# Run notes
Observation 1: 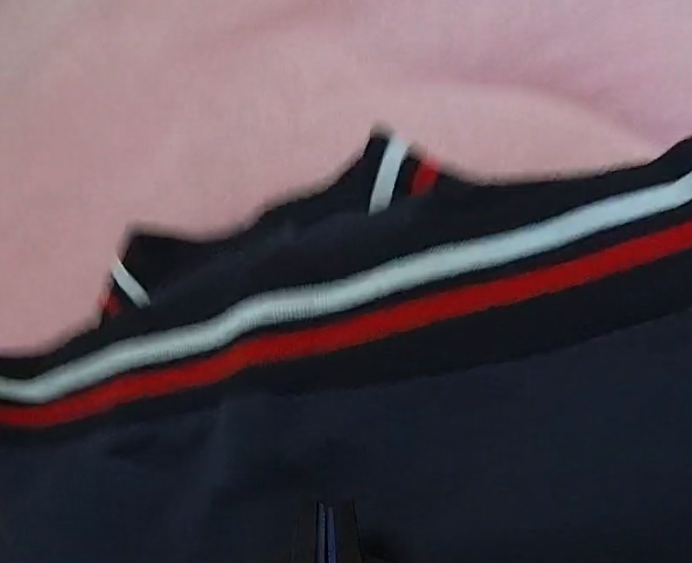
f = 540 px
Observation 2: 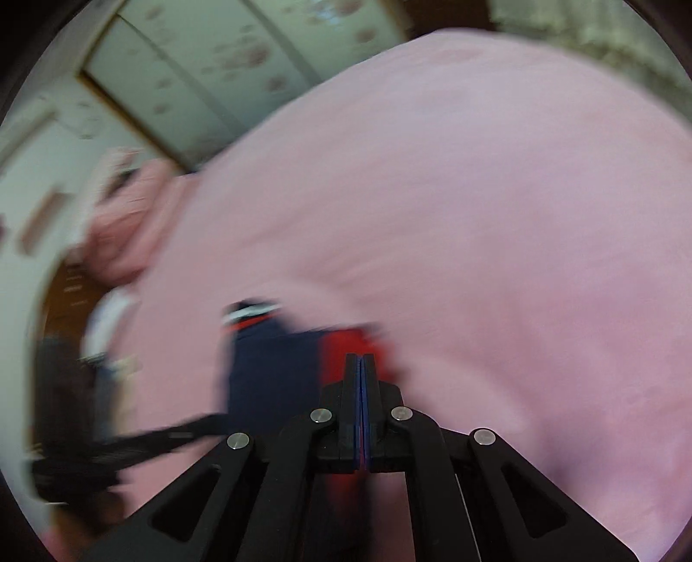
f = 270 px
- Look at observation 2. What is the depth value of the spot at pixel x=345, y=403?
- Around 8.6 cm
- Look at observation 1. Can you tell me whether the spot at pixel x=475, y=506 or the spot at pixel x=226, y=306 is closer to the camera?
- The spot at pixel x=475, y=506
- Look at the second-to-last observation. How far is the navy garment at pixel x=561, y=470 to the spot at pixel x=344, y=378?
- Around 7.5 cm
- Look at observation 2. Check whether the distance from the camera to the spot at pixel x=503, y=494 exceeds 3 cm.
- Yes
